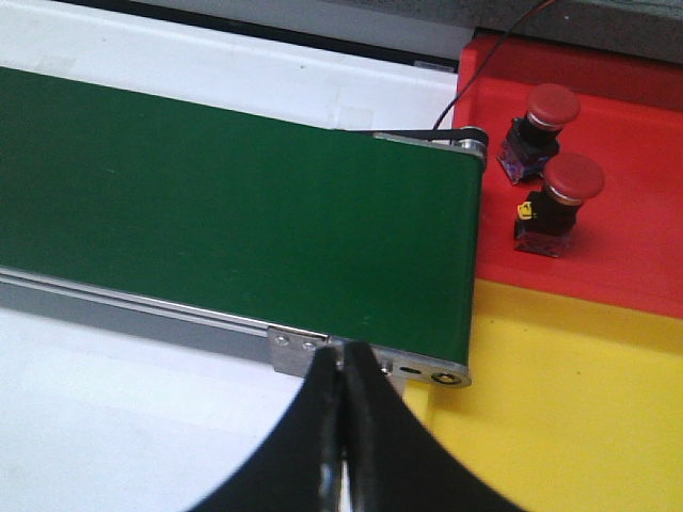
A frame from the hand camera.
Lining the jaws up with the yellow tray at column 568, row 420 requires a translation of 14.1 centimetres to the right and 15.1 centimetres down.
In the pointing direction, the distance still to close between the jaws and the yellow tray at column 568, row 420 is 17.7 centimetres.
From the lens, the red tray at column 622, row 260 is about 39.9 centimetres away.
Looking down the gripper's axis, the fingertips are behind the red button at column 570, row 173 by 24.1 centimetres.
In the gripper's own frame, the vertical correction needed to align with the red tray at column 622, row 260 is 8.1 centimetres down.
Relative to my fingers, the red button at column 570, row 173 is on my right.
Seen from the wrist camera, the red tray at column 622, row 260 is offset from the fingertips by 20.9 centimetres to the right.
